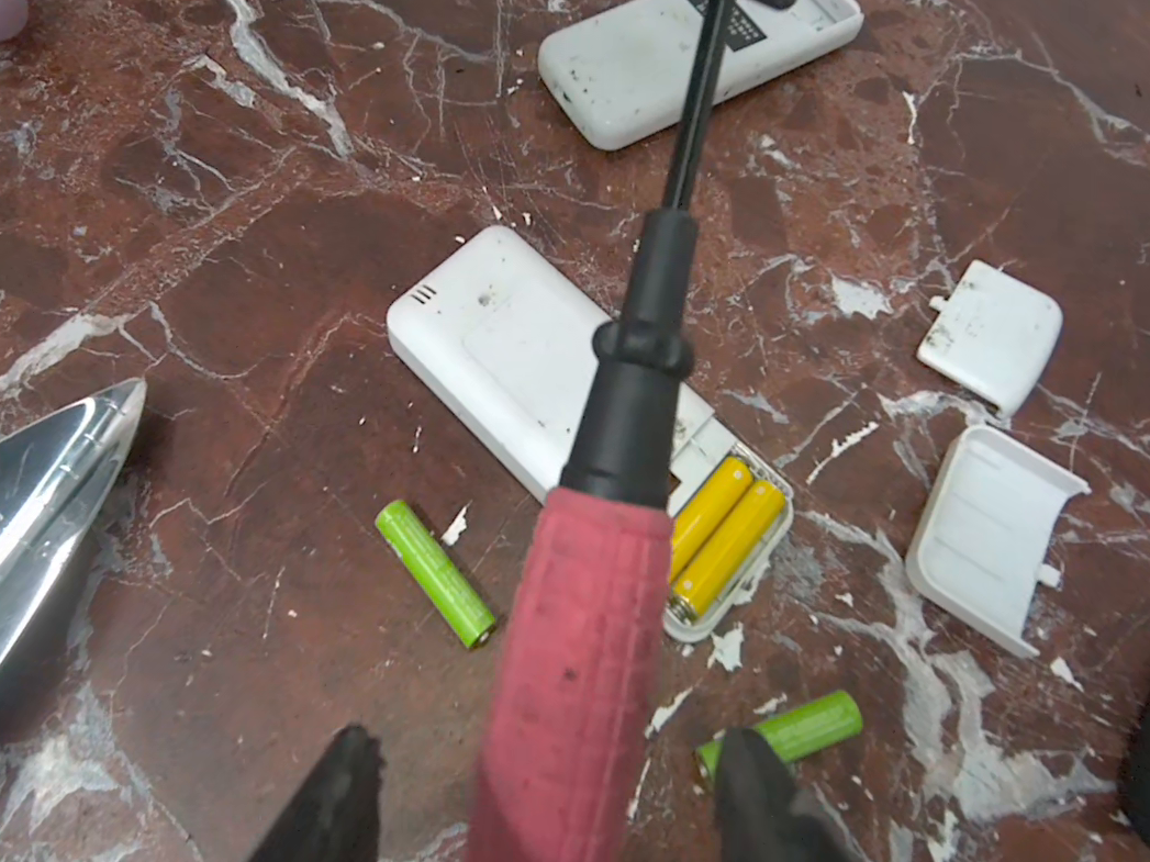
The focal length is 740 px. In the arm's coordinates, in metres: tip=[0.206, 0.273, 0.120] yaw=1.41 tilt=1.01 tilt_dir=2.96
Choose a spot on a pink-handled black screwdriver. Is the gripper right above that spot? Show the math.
Pink-handled black screwdriver: pixel (583, 623)
Spot straight below the gripper: (530, 763)
Error right in the picture ≈ 0.006 m
Error up in the picture ≈ 0.014 m
Picture right, in the arm's axes = (cos(yaw), sin(yaw)) = (cos(1.41), sin(1.41)) = (0.160, 0.987)
Picture up, in the arm's axes = (-sin(yaw), cos(yaw)) = (-0.987, 0.160)
Move = error right · picture right + error up · picture up = 0.006 · (0.160, 0.987) + 0.014 · (-0.987, 0.160) = (-0.013, 0.008) m
New position = tip + move = (0.206, 0.273) + (-0.013, 0.008) = (0.193, 0.281) m
Distance to move = √((-0.013)² + 0.008²) = 0.015 m
Lined up (within 0.02 m)? 0.015 < 0.02, so yes
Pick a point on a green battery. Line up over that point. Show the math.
Green battery: pixel (467, 614)
Spot straight below the gripper: (530, 763)
Error right in the picture ≈ -0.014 m
Error up in the picture ≈ 0.037 m
Picture right, in the arm's axes = (cos(yaw), sin(yaw)) = (cos(1.41), sin(1.41)) = (0.160, 0.987)
Picture up, in the arm's axes = (-sin(yaw), cos(yaw)) = (-0.987, 0.160)
Move = error right · picture right + error up · picture up = -0.014 · (0.160, 0.987) + 0.037 · (-0.987, 0.160) = (-0.039, -0.008) m
New position = tip + move = (0.206, 0.273) + (-0.039, -0.008) = (0.167, 0.265) m
Distance to move = √((-0.039)² + (-0.008)²) = 0.040 m
Lined up already (within 0.02 m)? 0.040 ≥ 0.02, so no
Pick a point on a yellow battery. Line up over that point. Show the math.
Yellow battery: pixel (730, 545)
Spot straight below the gripper: (530, 763)
Error right in the picture ≈ 0.059 m
Error up in the picture ≈ 0.055 m
Picture right, in the arm's axes = (cos(yaw), sin(yaw)) = (cos(1.41), sin(1.41)) = (0.160, 0.987)
Picture up, in the arm's axes = (-sin(yaw), cos(yaw)) = (-0.987, 0.160)
Move = error right · picture right + error up · picture up = 0.059 · (0.160, 0.987) + 0.055 · (-0.987, 0.160) = (-0.045, 0.067) m
New position = tip + move = (0.206, 0.273) + (-0.045, 0.067) = (0.161, 0.340) m
Distance to move = √((-0.045)² + 0.067²) = 0.081 m
Lined up already (within 0.02 m)? 0.081 ≥ 0.02, so no
